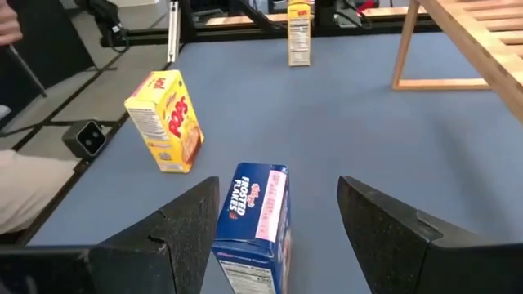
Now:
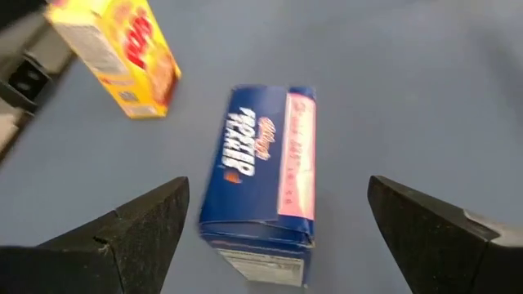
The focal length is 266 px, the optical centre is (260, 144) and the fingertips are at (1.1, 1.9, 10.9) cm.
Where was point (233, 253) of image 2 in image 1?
[229, 265]
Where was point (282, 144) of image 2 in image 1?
[263, 200]
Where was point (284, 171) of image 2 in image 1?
[261, 215]
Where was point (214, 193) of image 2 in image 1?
[222, 223]
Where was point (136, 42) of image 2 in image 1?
[176, 119]
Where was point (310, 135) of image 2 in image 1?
[281, 195]
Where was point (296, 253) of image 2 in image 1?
[265, 263]
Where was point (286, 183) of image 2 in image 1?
[261, 221]
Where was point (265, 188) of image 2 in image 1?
[249, 223]
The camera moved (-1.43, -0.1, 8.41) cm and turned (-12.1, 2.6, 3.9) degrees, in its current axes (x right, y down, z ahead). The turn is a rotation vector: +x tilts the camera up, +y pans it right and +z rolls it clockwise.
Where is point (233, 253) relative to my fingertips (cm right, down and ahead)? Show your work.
Same point in image 1: (229, 265)
Lens distortion: small
Corrected for the turn = (229, 265) rotated by (12.1, -2.6, -3.9) degrees = (225, 205)
Parallax in y = 205 - 253 = -48 px
Pixels from centre = 205 - 144 = 61 px
Depth = (focal length × move down - pixels from centre × move ahead) / parallax = (266 × (-0.1) - 61 × 8.41) / (-48) = (-26.6 - 513.01) / (-48) = -539.61 / (-48) = 11.2 cm
Right of the camera = (x - centre x) × depth / focal length = (233 - 260) × 11.2 / 266 = -1.1 cm
Down from the camera = (y - centre y) × depth / focal length = (253 - 144) × 11.2 / 266 = 4.6 cm
Offset = (right, down, depth) - fingertips = (-1.1, 4.6, 11.2) - (1.1, 1.9, 10.9) = (-2.2, 2.7, 0.3) cm
If I closed now, would that point be between the fingertips? no
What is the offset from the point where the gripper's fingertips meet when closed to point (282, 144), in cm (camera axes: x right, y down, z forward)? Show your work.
Same point in image 1: (263, 200)
Lens distortion: small
Corrected for the turn = (263, 200) rotated by (12.1, -2.6, -3.9) degrees = (253, 143)
Parallax in x = 253 - 282 = -29 px
Pixels from centre = 253 - 260 = -7 px
Depth = (focal length × move right - pixels from centre × move ahead) / parallax = (266 × (-1.43) - (-7) × 8.41) / (-29) = (-380.38 - (-58.87)) / (-29) = -321.51 / (-29) = 11.1 cm
Right of the camera = (x - centre x) × depth / focal length = (282 - 260) × 11.1 / 266 = 0.9 cm
Down from the camera = (y - centre y) × depth / focal length = (144 - 144) × 11.1 / 266 = 0.0 cm
Offset = (right, down, depth) - fingertips = (0.9, 0.0, 11.1) - (1.1, 1.9, 10.9) = (-0.2, -1.9, 0.2) cm
If I closed now, would that point be between the fingertips? maybe
